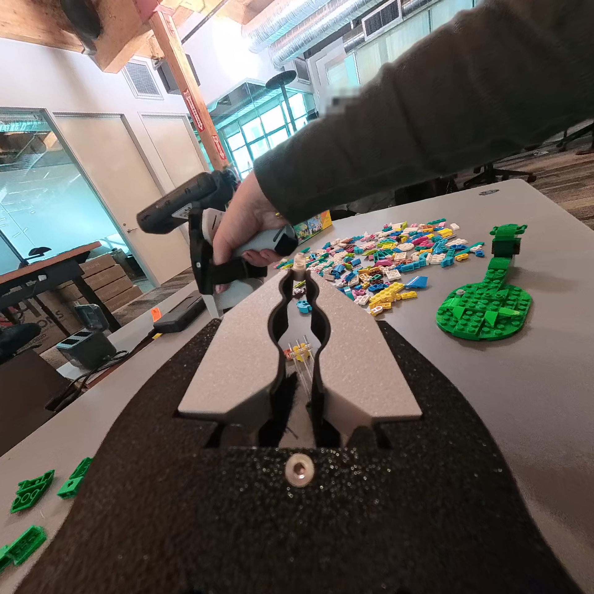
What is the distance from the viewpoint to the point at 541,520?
0.362 ft

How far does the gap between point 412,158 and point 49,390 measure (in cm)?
57.0

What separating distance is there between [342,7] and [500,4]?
571.3cm

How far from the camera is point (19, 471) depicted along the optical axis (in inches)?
9.69

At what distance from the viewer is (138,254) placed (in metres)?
3.683

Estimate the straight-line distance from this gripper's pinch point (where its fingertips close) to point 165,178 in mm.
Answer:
4938

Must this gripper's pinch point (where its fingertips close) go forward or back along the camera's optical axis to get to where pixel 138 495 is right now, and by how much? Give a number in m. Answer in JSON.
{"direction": "back", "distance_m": 0.106}

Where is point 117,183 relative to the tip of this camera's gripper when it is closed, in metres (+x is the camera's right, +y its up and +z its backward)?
(-2.567, 1.613, -3.416)

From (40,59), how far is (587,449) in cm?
507.9

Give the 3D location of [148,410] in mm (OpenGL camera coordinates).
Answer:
(-38, -29, -64)

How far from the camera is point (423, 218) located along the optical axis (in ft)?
1.714

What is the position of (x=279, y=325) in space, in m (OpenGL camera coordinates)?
(-0.007, -0.012, -0.103)

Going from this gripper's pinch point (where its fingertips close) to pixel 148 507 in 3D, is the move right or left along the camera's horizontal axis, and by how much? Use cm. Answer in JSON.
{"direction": "left", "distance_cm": 2.7}

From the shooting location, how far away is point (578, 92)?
0.490 feet

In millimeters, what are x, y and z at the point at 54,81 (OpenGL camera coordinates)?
(-2924, 2595, -3006)

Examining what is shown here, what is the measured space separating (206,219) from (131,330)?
0.369 metres

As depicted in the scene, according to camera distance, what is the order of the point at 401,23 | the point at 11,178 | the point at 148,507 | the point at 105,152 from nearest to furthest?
the point at 148,507, the point at 11,178, the point at 105,152, the point at 401,23

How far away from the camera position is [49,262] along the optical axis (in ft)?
4.062

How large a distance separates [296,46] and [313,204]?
5969 mm

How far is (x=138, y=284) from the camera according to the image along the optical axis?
156.87 inches

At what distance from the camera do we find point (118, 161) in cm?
360.8

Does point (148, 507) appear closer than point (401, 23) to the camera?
Yes

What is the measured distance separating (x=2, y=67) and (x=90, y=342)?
14.386 feet

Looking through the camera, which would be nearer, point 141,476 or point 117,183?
point 141,476

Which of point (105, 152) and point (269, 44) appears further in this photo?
point (269, 44)

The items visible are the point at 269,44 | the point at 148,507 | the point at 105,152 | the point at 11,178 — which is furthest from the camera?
the point at 269,44

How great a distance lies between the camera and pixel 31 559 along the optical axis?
168 millimetres
